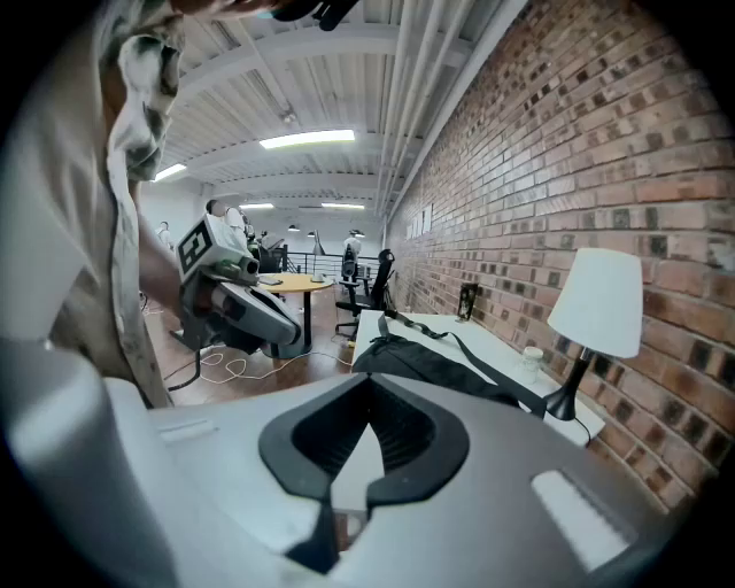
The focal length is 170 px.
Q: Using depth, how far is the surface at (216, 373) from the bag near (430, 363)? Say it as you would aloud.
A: one hundred seventy-seven centimetres
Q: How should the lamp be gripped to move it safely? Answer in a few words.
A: By its dark stem, not the shade.
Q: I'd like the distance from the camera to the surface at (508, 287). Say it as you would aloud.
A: sixty-one centimetres
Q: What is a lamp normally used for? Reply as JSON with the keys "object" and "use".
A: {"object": "lamp", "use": "giving light"}
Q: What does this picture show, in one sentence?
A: A fisheye view over a gripper's black jaws shows a room with a brick wall, a white table holding a black bag and a lamp, and a person on the left holding a grey device.
